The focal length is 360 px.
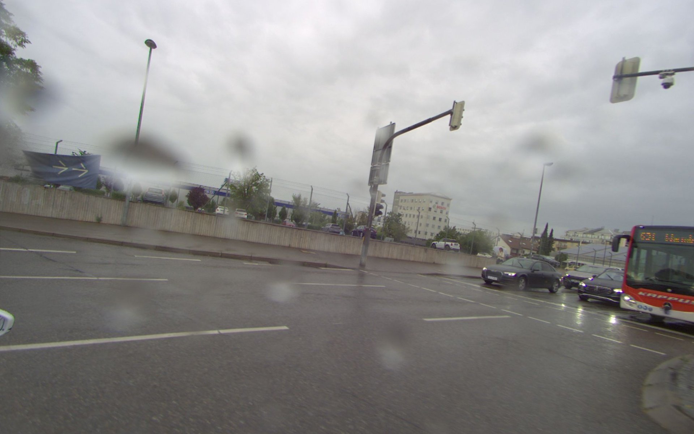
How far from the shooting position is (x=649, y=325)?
10.4m

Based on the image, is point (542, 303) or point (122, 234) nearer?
point (542, 303)

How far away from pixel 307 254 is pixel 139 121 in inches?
366

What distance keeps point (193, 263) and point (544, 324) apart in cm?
898

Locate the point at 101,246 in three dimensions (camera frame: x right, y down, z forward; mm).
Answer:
(-7388, 573, 10642)

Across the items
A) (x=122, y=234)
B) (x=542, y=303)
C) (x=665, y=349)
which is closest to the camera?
(x=665, y=349)

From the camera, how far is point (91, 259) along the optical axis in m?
8.34

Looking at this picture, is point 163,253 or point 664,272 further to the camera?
point 664,272

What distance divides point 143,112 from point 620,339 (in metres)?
18.6

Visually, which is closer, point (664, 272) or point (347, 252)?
point (664, 272)

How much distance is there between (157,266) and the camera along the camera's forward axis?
8.70 metres

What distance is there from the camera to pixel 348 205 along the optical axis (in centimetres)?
1829

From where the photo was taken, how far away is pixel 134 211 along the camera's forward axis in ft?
52.6

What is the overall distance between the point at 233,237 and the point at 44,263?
9.43 m

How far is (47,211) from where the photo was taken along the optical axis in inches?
617

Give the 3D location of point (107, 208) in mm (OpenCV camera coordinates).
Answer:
(-10787, -775, 15929)

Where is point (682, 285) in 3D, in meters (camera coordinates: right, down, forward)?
(9.49, 1.59, 10.13)

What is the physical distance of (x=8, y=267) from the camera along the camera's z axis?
6.47 m

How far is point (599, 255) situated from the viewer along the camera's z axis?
31.1 metres

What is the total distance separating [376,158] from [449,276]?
6550mm

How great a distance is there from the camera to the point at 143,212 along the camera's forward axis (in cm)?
1609

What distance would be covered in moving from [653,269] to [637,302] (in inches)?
83.8

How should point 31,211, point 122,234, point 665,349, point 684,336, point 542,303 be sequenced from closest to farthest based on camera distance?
1. point 665,349
2. point 684,336
3. point 542,303
4. point 122,234
5. point 31,211
